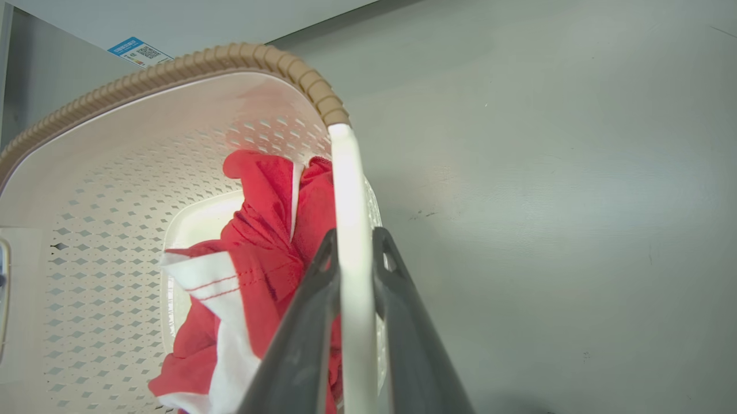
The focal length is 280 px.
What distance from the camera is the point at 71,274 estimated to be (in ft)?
0.704

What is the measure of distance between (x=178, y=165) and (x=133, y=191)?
0.157 ft

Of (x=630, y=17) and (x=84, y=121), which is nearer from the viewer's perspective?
(x=84, y=121)

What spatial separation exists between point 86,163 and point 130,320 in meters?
0.135

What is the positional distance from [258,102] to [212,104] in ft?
0.103

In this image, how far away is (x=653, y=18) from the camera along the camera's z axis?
0.282 m

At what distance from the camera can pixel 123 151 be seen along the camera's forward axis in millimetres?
207

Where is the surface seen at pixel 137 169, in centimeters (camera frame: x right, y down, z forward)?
(-18.5, -4.8, 22.3)

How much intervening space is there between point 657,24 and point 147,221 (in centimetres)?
55.4

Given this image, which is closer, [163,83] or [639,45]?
[163,83]

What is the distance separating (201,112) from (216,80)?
36 mm

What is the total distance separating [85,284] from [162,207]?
3.33 inches

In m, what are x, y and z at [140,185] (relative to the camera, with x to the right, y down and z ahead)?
(-0.193, -0.037, 0.235)

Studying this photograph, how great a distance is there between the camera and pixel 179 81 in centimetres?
15.8

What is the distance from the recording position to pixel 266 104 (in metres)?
0.169

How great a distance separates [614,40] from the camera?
0.293m

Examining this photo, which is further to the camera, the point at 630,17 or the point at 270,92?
the point at 630,17

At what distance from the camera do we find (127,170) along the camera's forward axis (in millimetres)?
221

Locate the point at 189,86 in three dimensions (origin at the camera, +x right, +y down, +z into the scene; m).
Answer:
(-0.104, -0.083, 0.161)

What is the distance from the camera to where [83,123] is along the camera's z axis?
0.581 feet

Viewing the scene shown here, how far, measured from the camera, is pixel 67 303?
21.1cm
